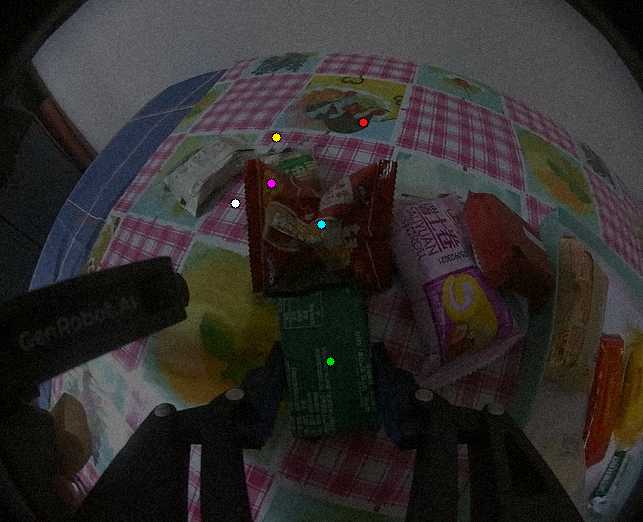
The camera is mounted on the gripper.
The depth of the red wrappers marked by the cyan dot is 4 inches.
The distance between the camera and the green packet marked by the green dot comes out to 4 inches.
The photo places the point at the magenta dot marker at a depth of 4 inches.
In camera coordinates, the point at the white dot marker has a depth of 7 inches.
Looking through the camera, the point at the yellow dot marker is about 8 inches away.
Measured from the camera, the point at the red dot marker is 8 inches away.
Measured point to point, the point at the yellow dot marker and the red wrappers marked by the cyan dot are 6 inches apart.
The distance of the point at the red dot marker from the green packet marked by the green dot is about 8 inches.
